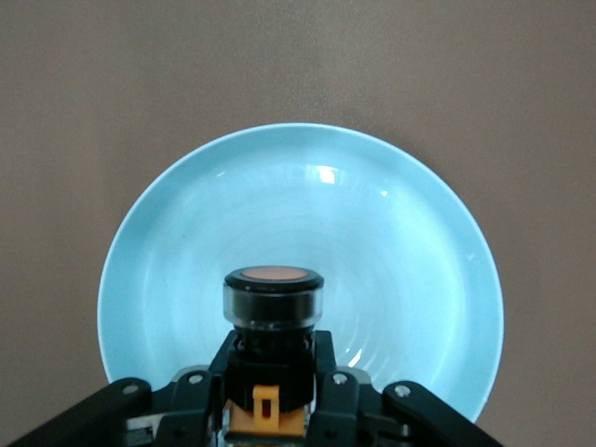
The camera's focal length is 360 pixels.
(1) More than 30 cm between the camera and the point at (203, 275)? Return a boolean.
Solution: false
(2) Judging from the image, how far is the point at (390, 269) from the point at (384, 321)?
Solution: roughly 3 cm
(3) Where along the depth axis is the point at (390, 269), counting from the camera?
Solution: roughly 17 cm
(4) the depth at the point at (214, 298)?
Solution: roughly 18 cm
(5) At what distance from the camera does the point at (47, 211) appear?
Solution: roughly 18 cm
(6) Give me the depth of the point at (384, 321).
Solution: roughly 18 cm
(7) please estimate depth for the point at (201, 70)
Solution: roughly 17 cm
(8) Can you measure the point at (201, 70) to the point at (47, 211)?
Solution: roughly 11 cm
